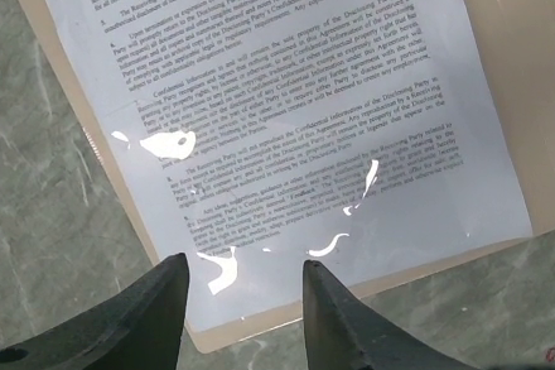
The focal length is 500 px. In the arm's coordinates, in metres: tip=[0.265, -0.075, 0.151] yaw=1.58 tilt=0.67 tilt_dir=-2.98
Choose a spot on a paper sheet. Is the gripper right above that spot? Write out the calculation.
Paper sheet: pixel (274, 56)
Spot straight below the gripper: (284, 188)
Offset right in the image ≈ -0.006 m
Offset up in the image ≈ 0.073 m
Image right, in the arm's axes = (cos(yaw), sin(yaw)) = (cos(1.58), sin(1.58)) = (-0.009, 1.000)
Image up, in the arm's axes = (-sin(yaw), cos(yaw)) = (-1.000, -0.009)
Move = offset right × image right + offset up × image up = -0.006 × (-0.009, 1.000) + 0.073 × (-1.000, -0.009) = (-0.073, -0.007) m
Goal = tip + move = (0.265, -0.075) + (-0.073, -0.007) = (0.192, -0.082) m
Length of the move = √((-0.073)² + (-0.007)²) = 0.073 m
Lined up (within 0.02 m)? 0.073 ≥ 0.02, so no
